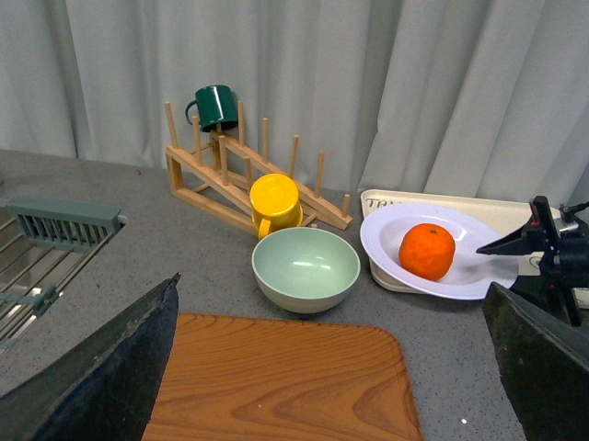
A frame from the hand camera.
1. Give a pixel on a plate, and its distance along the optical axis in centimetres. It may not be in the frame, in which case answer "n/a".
(386, 242), 56.8 centimeters
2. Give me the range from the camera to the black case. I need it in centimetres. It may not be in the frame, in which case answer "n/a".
n/a
